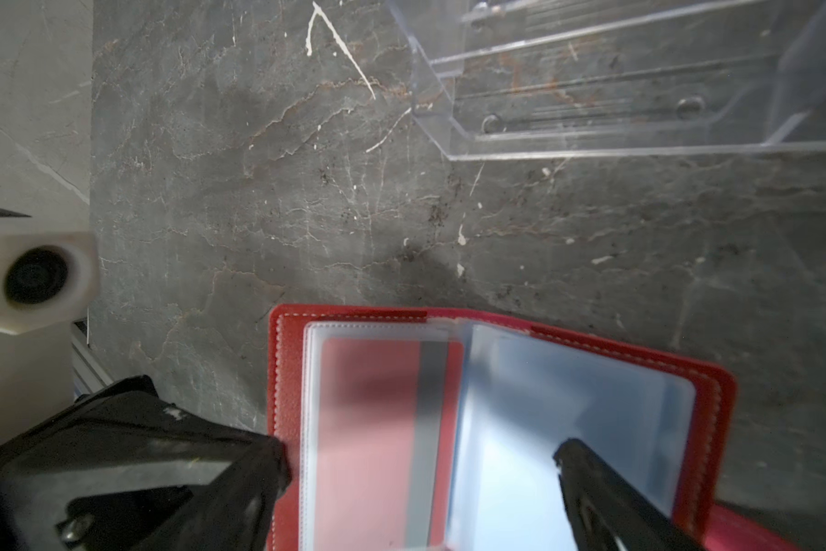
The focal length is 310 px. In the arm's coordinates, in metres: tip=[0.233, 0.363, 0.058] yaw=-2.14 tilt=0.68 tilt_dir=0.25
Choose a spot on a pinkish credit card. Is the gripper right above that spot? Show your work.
Pinkish credit card: at (376, 430)
Going straight down, the gripper lands at: (459, 409)
Error right in the image ≈ -0.023 m
Error up in the image ≈ -0.003 m
Image right, in the arm's axes = (cos(yaw), sin(yaw)) = (cos(-2.14), sin(-2.14)) = (-0.539, -0.842)
Image up, in the arm's axes = (-sin(yaw), cos(yaw)) = (0.842, -0.539)
Move = error right × image right + error up × image up = -0.023 × (-0.539, -0.842) + (-0.003) × (0.842, -0.539) = (0.010, 0.021) m
Target = tip + move = (0.233, 0.363) + (0.010, 0.021) = (0.243, 0.384) m
Distance to move = √(0.010² + 0.021²) = 0.023 m
Lined up (within 0.02 m)? 0.023 ≥ 0.02, so no
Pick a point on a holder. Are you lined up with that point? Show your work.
Holder: at (715, 410)
Going straight down, the gripper lands at: (459, 409)
Error right in the image ≈ 0.077 m
Error up in the image ≈ 0.014 m
Image right, in the arm's axes = (cos(yaw), sin(yaw)) = (cos(-2.14), sin(-2.14)) = (-0.539, -0.842)
Image up, in the arm's axes = (-sin(yaw), cos(yaw)) = (0.842, -0.539)
Move = error right × image right + error up × image up = 0.077 × (-0.539, -0.842) + 0.014 × (0.842, -0.539) = (-0.030, -0.072) m
Target = tip + move = (0.233, 0.363) + (-0.030, -0.072) = (0.203, 0.291) m
Distance to move = √((-0.030)² + (-0.072)²) = 0.078 m
Lined up (within 0.02 m)? 0.078 ≥ 0.02, so no
